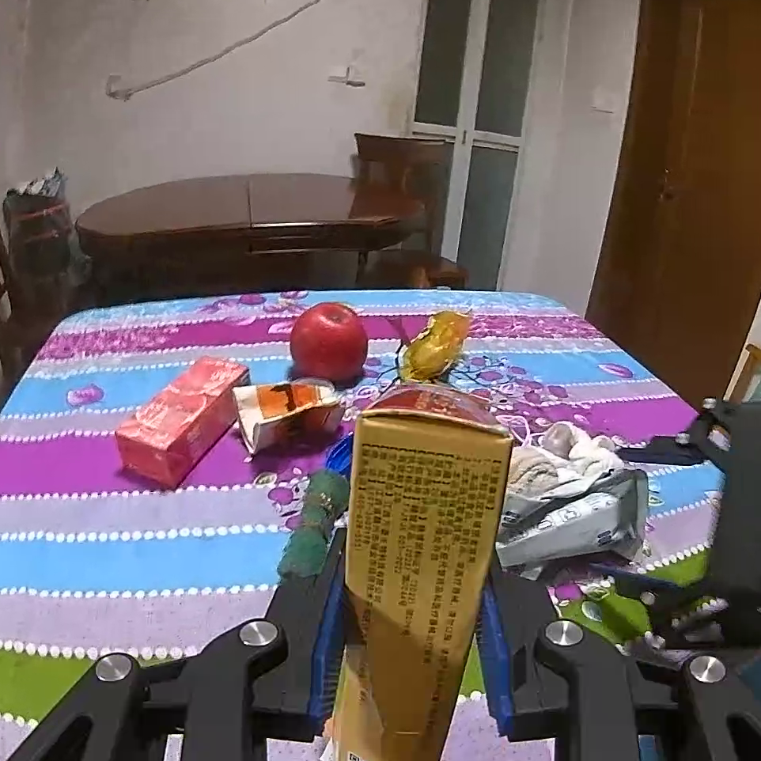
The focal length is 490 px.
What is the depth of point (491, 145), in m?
2.199
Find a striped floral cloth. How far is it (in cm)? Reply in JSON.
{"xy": [58, 564], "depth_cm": 24.5}
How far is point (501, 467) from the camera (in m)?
0.085
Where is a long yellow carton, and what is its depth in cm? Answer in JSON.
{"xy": [432, 453], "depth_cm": 8.5}
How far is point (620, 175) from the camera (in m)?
1.814
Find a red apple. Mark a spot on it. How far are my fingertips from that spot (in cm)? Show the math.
Where the fingertips would meet: pixel (410, 543), depth: about 13.1 cm
Red apple: pixel (326, 339), depth: about 43.5 cm
Forward = object depth - fingertip depth = 43.5 - 13.1 = 30.4 cm
Right of the fingertips: about -7.8 cm
Down from the fingertips: about -10.5 cm
Straight-line distance = sqrt(forward^2 + right^2 + down^2) = sqrt(30.4^2 + (-7.8)^2 + (-10.5)^2) = 33.1 cm
